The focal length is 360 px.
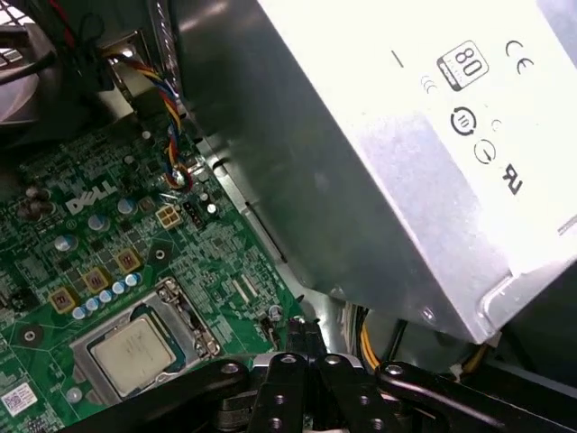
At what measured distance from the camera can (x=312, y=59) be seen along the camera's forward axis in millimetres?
73

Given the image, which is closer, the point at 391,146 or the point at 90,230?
the point at 391,146

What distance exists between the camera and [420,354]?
0.23 m

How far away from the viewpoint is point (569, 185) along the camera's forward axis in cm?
8.3

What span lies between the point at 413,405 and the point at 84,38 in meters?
0.14

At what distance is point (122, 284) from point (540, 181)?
18.3 cm

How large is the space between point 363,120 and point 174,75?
144 millimetres

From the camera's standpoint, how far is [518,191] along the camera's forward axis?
8.0 centimetres

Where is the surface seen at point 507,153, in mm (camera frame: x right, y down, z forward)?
(50, -16, 80)

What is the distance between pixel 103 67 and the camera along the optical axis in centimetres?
11.3

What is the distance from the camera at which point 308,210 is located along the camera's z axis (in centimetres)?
12.3

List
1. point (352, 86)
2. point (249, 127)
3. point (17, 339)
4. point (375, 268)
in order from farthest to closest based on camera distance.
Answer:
point (17, 339), point (249, 127), point (375, 268), point (352, 86)

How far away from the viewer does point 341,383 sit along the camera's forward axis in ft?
0.32

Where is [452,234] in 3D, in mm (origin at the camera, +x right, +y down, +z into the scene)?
(35, 2, 75)

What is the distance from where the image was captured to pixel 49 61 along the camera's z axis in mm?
113

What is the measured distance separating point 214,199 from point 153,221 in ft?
0.12

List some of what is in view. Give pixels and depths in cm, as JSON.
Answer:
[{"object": "chip", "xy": [132, 350], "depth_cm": 18.5}, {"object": "power supply box", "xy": [360, 145], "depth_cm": 7.4}]

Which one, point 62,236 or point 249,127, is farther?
point 62,236
